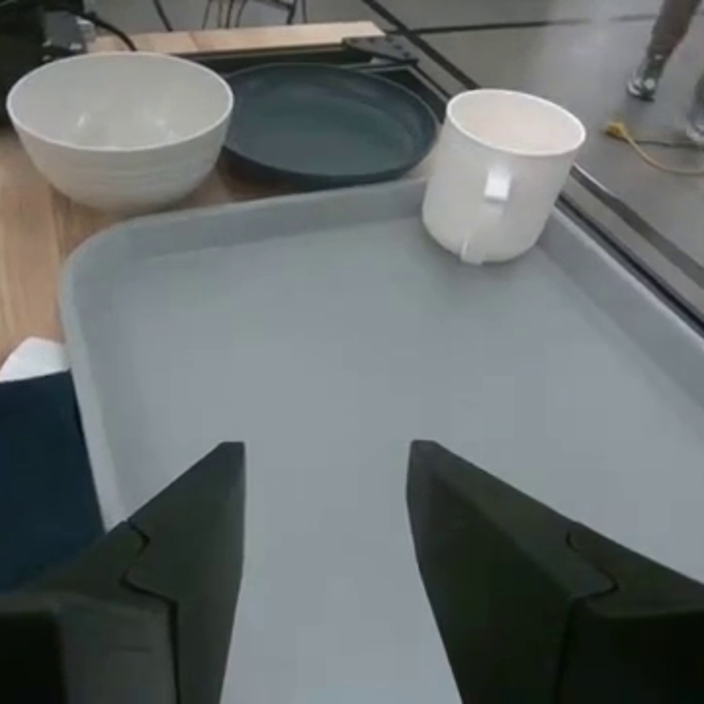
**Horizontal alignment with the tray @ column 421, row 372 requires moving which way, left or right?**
Right

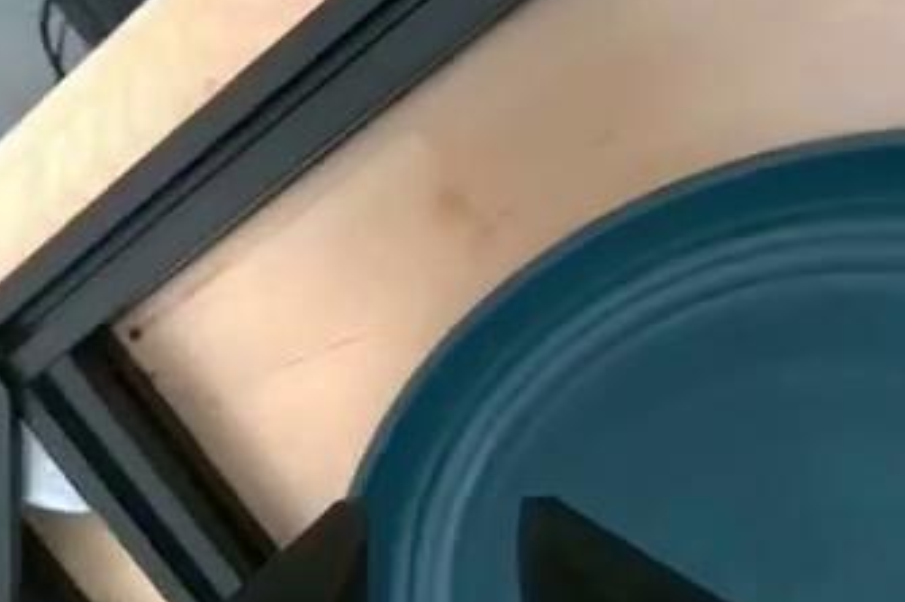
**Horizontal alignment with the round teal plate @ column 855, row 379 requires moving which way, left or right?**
Right

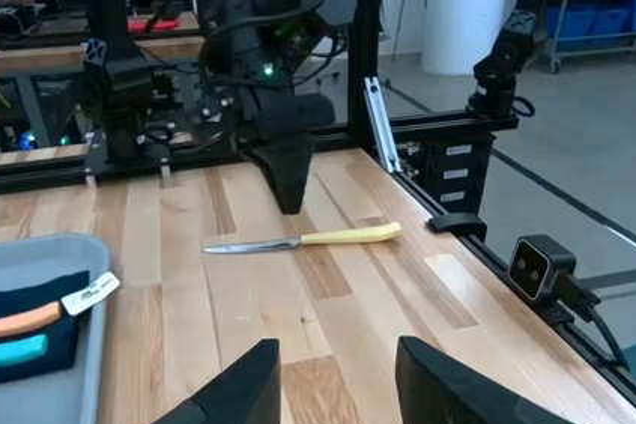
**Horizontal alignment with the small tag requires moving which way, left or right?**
Left

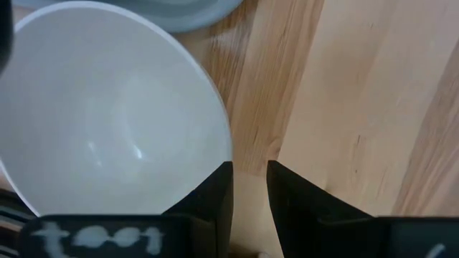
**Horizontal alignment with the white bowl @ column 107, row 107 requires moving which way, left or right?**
Left

